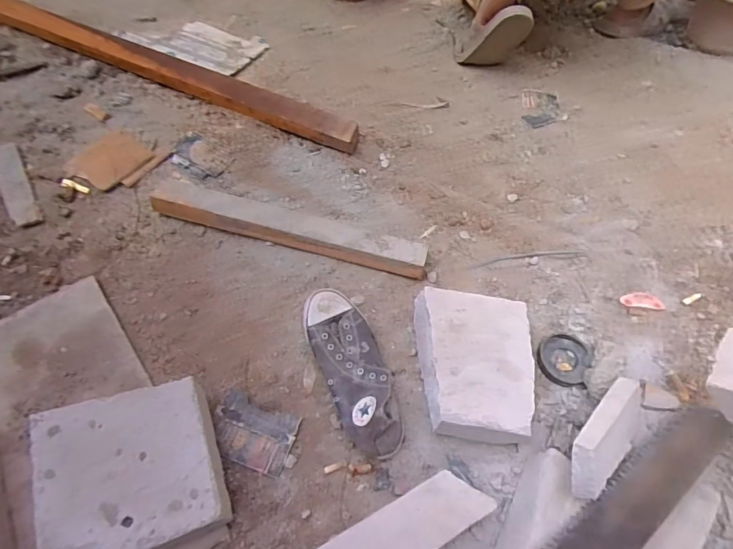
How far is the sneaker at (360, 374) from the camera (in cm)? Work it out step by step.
Edges: (319, 289), (389, 458)
True span across the view ≈ 27.3 cm
Span in pixels = √((389 - 319)² + (458 - 289)²) = 183 px
Focal length ≈ 460 px
Distance from the camera = focal length × true span / span in pixels = 460 × 27.3 / 183 = 68.6 cm
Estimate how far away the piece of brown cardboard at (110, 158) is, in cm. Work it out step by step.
Edges: (66, 171), (153, 153)
True span across the view ≈ 17.1 cm
Span in pixels = √((153 - 66)² + (171 - 153)²) = 89 px
Distance from the camera = focal length × true span / span in pixels = 460 × 17.1 / 89 = 88.4 cm
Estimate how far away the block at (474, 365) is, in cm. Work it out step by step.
Edges: (475, 293), (475, 441)
True span across the view ≈ 21.9 cm
Span in pixels = 441 - 293 = 148 px
Distance from the camera = focal length × true span / span in pixels = 460 × 21.9 / 148 = 68.1 cm
